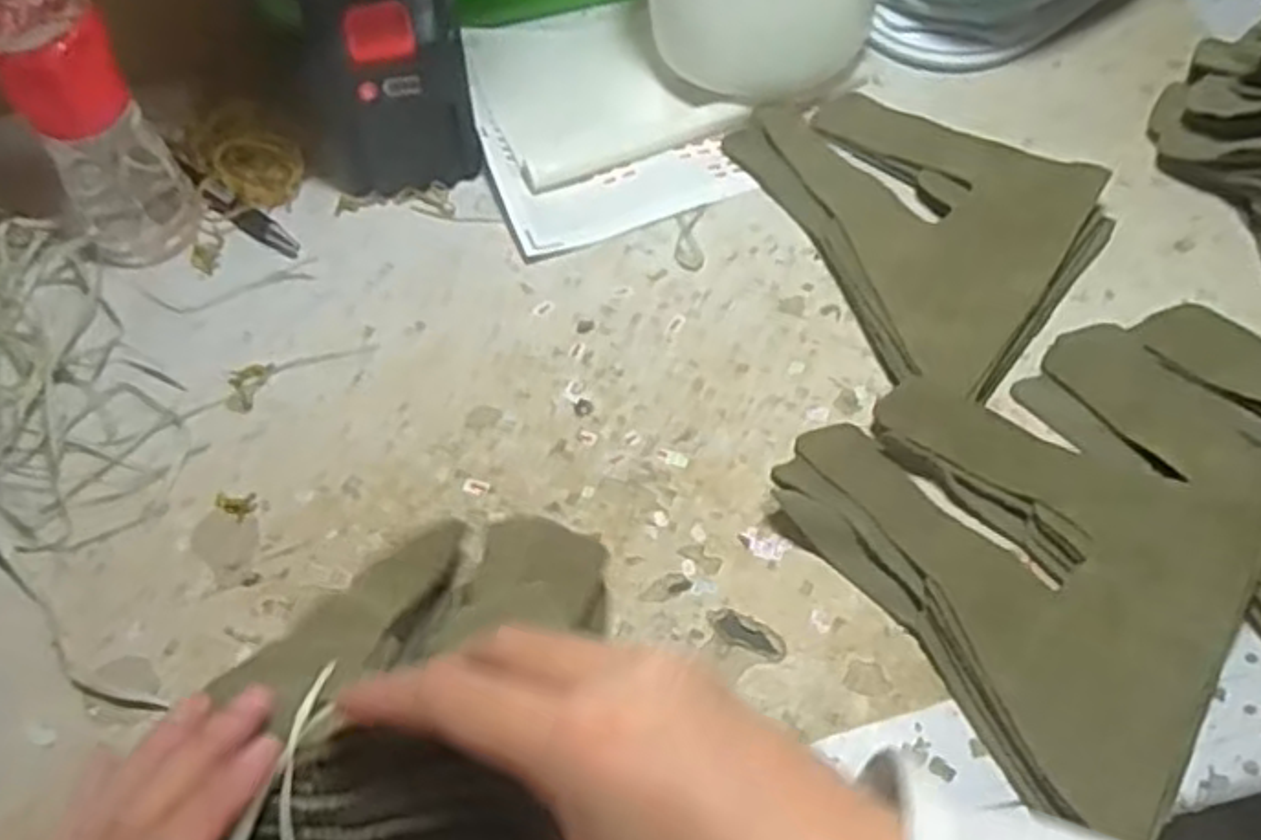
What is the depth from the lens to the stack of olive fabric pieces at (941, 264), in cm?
52.6
